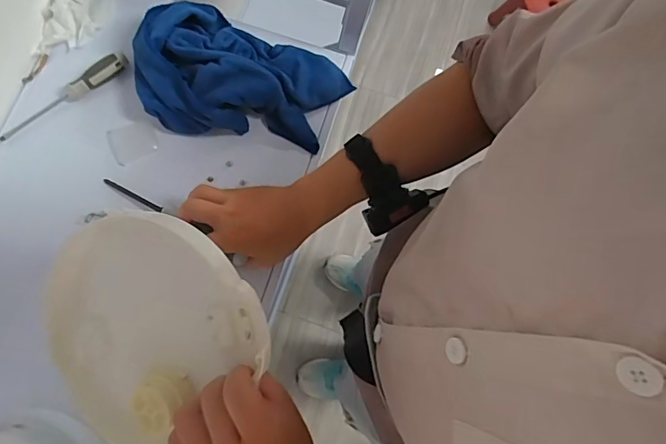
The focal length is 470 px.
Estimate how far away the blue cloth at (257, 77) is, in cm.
59.5
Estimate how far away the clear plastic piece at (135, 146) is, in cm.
61.1
